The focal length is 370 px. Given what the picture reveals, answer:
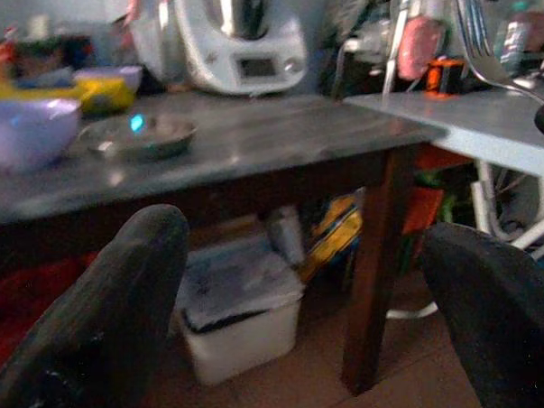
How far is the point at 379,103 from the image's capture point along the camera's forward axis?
2.723ft

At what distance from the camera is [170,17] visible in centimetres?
93.9

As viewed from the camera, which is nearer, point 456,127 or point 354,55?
point 456,127

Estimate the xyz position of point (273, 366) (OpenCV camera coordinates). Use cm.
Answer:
(0.6, 45.5, 102.1)

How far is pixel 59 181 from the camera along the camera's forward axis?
16.48 inches

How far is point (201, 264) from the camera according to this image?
1.016m

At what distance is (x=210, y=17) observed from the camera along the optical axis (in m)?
0.856

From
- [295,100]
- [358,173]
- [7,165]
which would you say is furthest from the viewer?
[295,100]

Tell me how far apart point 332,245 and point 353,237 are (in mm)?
65

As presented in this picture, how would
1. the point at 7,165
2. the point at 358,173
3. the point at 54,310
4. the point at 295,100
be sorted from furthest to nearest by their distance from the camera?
1. the point at 295,100
2. the point at 358,173
3. the point at 7,165
4. the point at 54,310

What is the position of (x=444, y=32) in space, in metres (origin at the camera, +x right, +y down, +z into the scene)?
(0.456, -0.455, 0.952)

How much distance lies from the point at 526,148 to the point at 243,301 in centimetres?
65.7

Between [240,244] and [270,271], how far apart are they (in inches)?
4.99

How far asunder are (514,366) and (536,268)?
0.065ft

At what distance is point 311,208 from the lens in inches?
42.78

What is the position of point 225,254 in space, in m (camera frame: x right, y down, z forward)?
(-0.129, 0.141, 1.035)

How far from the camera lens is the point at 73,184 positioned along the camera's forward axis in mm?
411

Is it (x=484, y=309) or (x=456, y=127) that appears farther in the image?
(x=456, y=127)

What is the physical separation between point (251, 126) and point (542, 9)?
1160 millimetres

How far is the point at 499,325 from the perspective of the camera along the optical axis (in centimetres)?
6.9

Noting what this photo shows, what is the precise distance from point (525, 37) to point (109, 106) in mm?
1127

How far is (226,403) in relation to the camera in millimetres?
924

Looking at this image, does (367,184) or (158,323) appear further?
(367,184)
